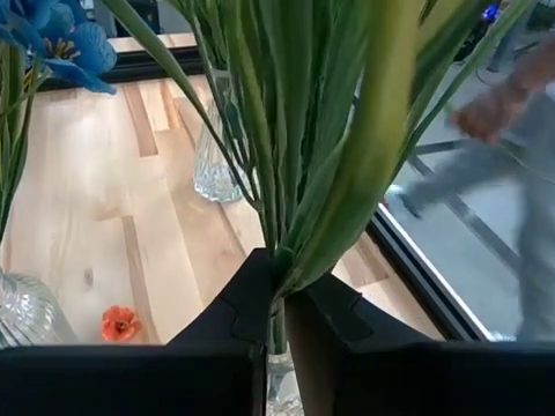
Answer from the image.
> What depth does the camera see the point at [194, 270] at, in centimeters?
Maybe 34.9 cm.
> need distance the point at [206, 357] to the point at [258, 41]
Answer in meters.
Around 0.071 m.
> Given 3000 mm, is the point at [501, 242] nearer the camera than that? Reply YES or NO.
YES
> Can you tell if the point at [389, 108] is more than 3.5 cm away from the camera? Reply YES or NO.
YES
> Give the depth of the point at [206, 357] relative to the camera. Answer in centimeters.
The point at [206, 357] sits about 3.4 cm away.
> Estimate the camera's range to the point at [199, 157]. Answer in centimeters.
Estimated at 40.7 cm.
